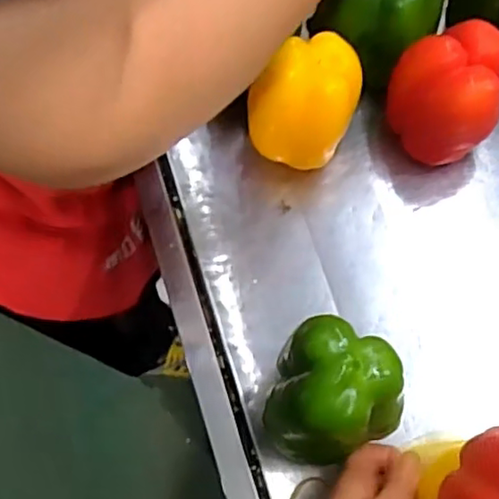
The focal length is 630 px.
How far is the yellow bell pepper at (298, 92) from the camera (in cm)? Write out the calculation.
Edge pixels: (299, 36), (299, 170)
Actual size ~ 9.8 cm
Size in pixels = 170 - 36 = 134 px
Depth = focal length * actual size / size in pixels = 630 * 9.8 / 134 = 46.1 cm
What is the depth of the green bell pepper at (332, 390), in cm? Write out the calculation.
Edge pixels: (330, 314), (330, 465)
Actual size ~ 8.9 cm
Size in pixels = 465 - 314 = 151 px
Depth = focal length * actual size / size in pixels = 630 * 8.9 / 151 = 37.1 cm
